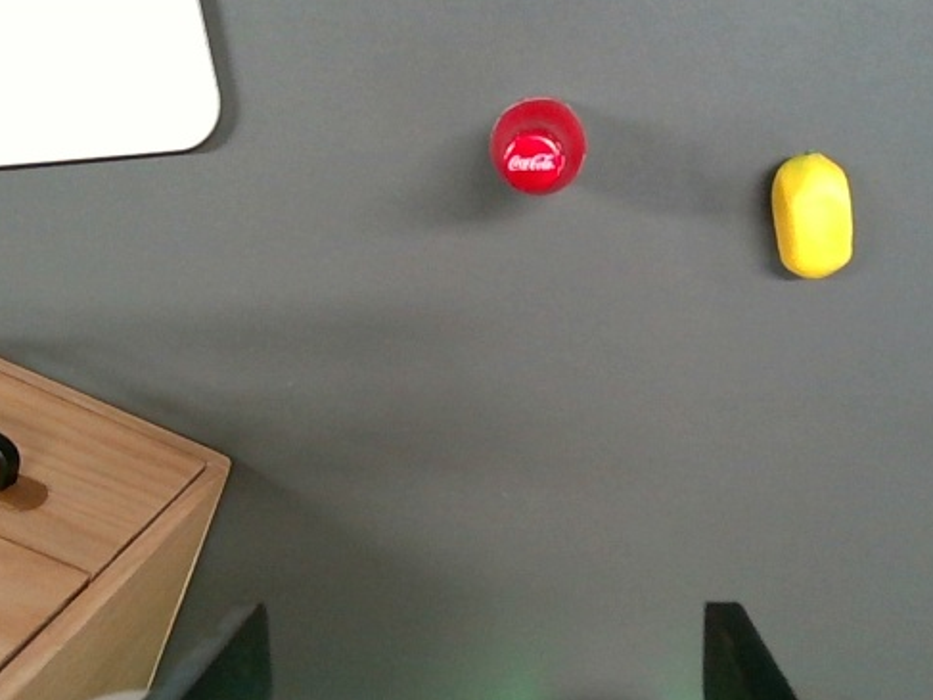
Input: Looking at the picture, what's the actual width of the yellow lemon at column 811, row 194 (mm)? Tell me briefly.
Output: To fit around the yellow lemon at column 811, row 194, the fingers should spread 47mm.
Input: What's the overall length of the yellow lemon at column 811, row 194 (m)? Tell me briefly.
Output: The overall length of the yellow lemon at column 811, row 194 works out to 0.078m.
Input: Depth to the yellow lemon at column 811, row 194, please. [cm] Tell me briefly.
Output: From the viewpoint of this photo, the yellow lemon at column 811, row 194 is 45.9cm away.
